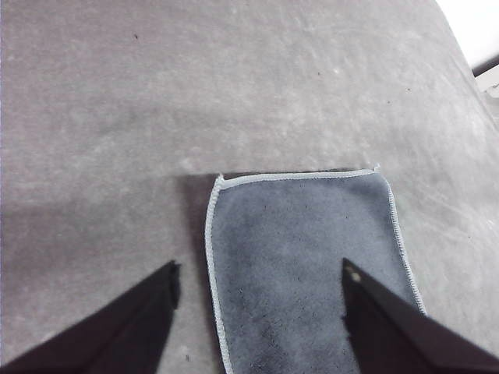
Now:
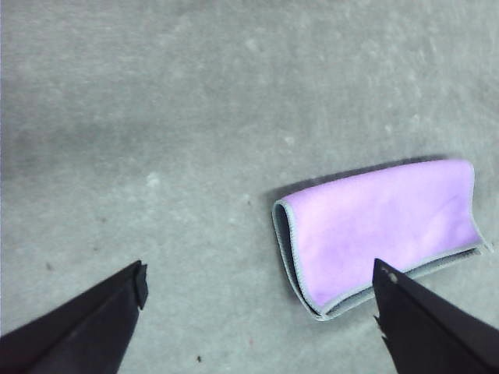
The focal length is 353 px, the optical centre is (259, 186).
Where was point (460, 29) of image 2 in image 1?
[387, 144]
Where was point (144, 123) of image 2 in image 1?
[42, 265]
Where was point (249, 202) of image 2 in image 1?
[187, 358]
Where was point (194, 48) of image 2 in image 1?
[117, 169]
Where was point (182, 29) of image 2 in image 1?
[103, 150]
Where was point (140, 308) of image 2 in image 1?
on the gripper
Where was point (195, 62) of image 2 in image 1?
[118, 185]
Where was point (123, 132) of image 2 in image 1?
[9, 281]
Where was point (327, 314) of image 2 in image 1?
out of view
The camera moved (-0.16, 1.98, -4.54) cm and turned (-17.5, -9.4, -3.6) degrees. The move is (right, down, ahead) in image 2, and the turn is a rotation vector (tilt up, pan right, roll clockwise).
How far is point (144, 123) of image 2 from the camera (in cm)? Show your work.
Match in image 1: (42, 265)
Lens distortion: small
Without the rotation = (42, 265) rotated by (17.5, 9.4, 3.6) degrees = (117, 143)
Parallax in x = 117 − 144 = -27 px
Pixels from centre = 117 − 259 = -142 px
Depth = (focal length × move right − pixels from centre × move ahead) / parallax = (353 × (-0.16) − (-142) × (-4.54)) / (-27) = (-56.48 − 644.68) / (-27) = -701.16 / (-27) = 26.0 cm
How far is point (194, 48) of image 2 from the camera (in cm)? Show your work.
Match in image 1: (117, 169)
Lens distortion: small
Without the rotation = (117, 169) rotated by (17.5, 9.4, 3.6) degrees = (179, 52)
Parallax in x = 179 − 194 = -15 px
Pixels from centre = 179 − 259 = -80 px
Depth = (focal length × move right − pixels from centre × move ahead) / parallax = (353 × (-0.16) − (-80) × (-4.54)) / (-15) = (-56.48 − 363.2) / (-15) = -419.68 / (-15) = 28.0 cm
